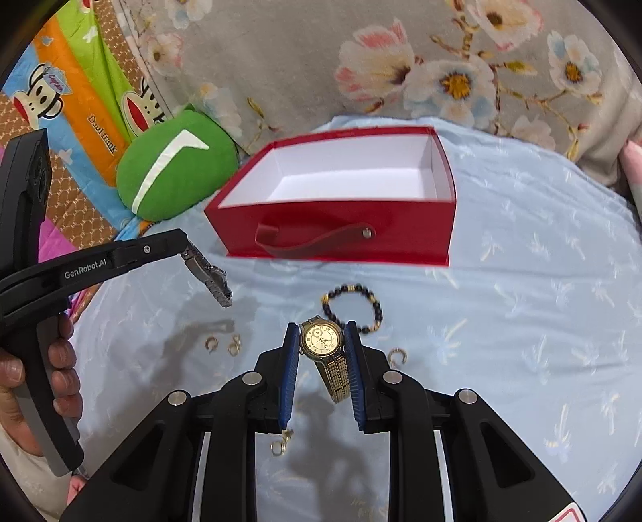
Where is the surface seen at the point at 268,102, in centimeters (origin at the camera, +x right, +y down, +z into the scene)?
(-13.2, -40.8, 49.9)

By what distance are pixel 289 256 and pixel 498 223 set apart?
1.014 ft

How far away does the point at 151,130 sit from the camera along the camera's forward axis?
1.656 ft

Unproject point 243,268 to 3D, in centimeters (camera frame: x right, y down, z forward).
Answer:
(-11.5, -0.2, 35.0)

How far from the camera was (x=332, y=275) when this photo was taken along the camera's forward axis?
0.30 meters

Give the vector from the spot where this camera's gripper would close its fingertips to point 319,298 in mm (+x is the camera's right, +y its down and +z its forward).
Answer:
(-5, -4, 154)

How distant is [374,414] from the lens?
62mm

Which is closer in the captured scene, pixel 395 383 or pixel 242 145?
pixel 395 383

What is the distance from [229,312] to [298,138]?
0.35 metres

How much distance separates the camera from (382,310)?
250 millimetres

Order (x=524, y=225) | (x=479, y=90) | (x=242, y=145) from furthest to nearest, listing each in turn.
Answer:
(x=242, y=145) → (x=479, y=90) → (x=524, y=225)

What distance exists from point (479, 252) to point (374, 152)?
27.2cm

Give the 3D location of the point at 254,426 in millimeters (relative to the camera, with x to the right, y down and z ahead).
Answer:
(-20, 47, 62)

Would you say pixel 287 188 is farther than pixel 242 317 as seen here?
Yes

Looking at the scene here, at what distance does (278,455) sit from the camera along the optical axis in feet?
0.56

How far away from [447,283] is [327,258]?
15.4cm

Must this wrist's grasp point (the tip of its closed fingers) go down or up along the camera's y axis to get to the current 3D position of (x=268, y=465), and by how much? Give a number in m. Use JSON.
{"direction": "down", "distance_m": 0.134}

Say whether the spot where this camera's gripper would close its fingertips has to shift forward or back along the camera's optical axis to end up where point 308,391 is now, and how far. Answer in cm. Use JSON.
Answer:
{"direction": "forward", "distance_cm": 8.1}

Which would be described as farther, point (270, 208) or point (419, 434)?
point (270, 208)

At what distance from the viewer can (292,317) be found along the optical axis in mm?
274

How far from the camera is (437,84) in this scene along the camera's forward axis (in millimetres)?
370

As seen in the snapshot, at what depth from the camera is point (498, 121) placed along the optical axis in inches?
15.17

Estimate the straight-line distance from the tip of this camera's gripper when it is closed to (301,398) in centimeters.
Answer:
11.4

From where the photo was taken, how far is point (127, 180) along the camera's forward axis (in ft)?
1.61

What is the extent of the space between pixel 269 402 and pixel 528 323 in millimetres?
267

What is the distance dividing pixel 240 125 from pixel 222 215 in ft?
1.35

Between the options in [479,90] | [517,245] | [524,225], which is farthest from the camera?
[479,90]
